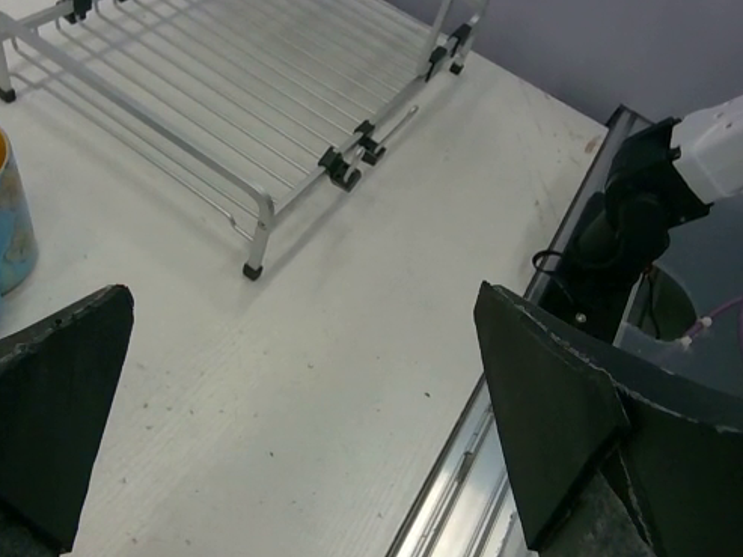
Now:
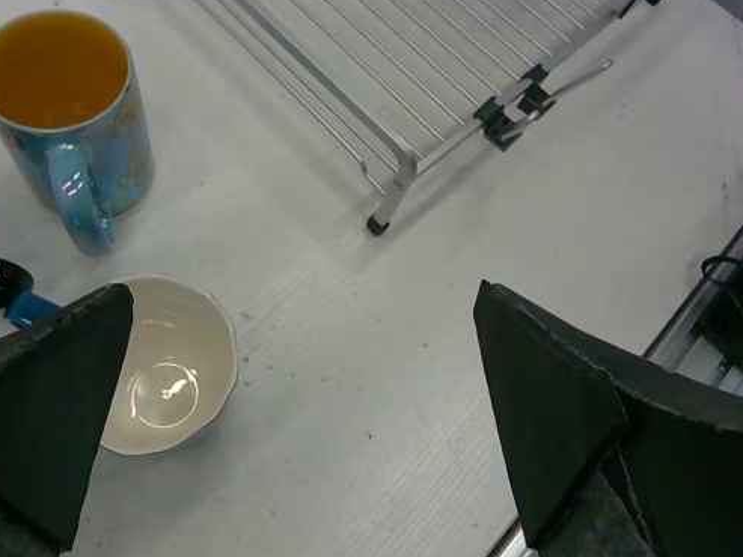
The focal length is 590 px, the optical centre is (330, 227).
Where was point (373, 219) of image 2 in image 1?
[247, 265]
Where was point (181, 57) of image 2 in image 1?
[55, 153]
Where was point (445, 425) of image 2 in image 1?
[338, 432]
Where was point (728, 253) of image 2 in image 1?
[552, 248]
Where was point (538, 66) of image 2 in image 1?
[366, 122]
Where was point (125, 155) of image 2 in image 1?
[9, 229]
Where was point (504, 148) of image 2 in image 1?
[348, 188]
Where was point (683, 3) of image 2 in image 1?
[479, 71]
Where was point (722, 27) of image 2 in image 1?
[513, 86]
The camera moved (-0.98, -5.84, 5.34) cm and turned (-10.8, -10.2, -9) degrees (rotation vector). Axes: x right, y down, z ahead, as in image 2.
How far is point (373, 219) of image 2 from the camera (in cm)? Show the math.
Same point in image 1: (247, 265)
Lens distortion: small
Corrected for the turn = (247, 265) rotated by (10.8, 10.2, 9) degrees = (356, 148)
Parallax in y = 148 - 219 = -71 px
Pixels from centre = 148 - 227 = -79 px
Depth = (focal length * move down - pixels from centre * move ahead) / parallax = (590 * (-5.84) - (-79) * 5.34) / (-71) = (-3445.6 - (-421.86)) / (-71) = -3023.74 / (-71) = 42.6 cm
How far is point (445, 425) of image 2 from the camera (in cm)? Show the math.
Same point in image 1: (338, 432)
Lens distortion: small
Corrected for the turn = (338, 432) rotated by (10.8, 10.2, 9) degrees = (419, 323)
Parallax in y = 323 - 425 = -102 px
Pixels from centre = 323 - 227 = 96 px
Depth = (focal length * move down - pixels from centre * move ahead) / parallax = (590 * (-5.84) - 96 * 5.34) / (-102) = (-3445.6 - 512.64) / (-102) = -3958.24 / (-102) = 38.8 cm
